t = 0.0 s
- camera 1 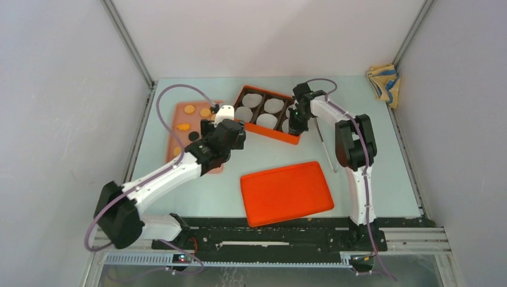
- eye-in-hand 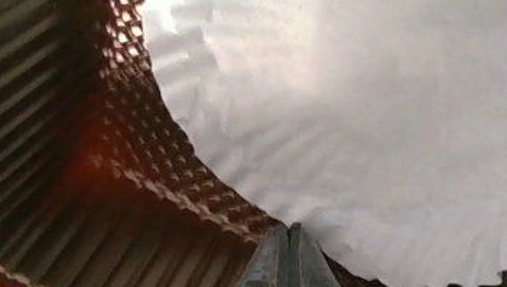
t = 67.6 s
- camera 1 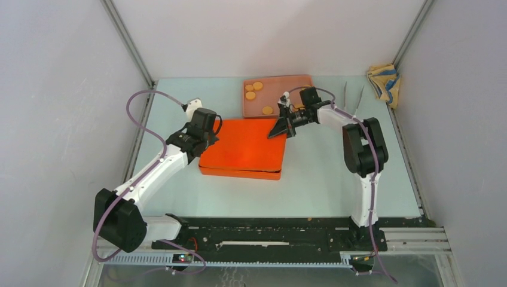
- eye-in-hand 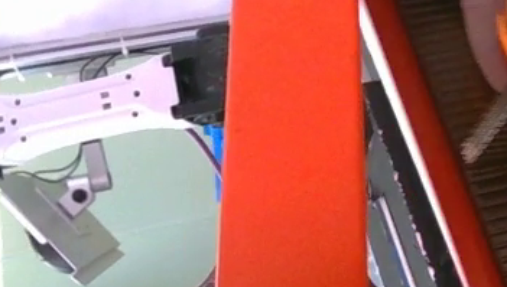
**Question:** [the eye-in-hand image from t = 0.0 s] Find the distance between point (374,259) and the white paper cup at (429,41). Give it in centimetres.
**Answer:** 5.6cm

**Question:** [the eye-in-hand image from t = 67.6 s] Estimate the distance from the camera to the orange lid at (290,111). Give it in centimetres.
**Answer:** 7.0cm

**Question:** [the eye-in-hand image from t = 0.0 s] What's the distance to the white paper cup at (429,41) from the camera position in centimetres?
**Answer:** 11.0cm

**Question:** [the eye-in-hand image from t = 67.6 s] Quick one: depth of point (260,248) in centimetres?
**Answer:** 6.6cm

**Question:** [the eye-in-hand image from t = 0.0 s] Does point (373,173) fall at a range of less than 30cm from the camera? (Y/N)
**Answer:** Y

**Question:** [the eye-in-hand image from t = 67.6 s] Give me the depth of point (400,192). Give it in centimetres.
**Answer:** 47.2cm

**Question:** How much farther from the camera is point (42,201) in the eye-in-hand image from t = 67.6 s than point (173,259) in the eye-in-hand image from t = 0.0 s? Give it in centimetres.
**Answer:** 78.4cm

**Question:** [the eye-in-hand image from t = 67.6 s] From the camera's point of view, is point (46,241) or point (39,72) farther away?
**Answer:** Point (39,72)

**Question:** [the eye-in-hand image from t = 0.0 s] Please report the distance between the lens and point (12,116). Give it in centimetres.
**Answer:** 13.5cm

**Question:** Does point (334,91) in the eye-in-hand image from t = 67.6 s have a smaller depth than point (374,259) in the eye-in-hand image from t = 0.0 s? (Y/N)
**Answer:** Y

